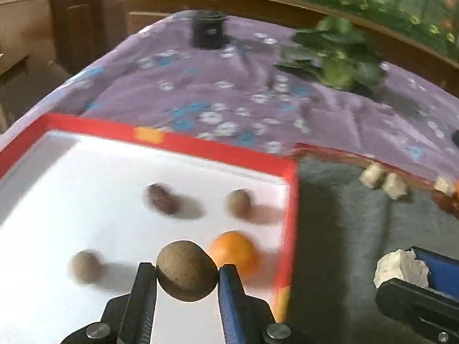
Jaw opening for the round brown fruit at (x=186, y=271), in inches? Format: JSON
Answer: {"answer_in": 1.0}
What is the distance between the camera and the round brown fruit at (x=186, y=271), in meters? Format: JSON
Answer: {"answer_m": 0.113}
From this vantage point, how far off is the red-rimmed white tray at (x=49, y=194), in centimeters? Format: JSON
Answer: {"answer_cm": 25.2}
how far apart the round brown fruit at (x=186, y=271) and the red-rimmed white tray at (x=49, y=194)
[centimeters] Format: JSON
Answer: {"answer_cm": 18.6}
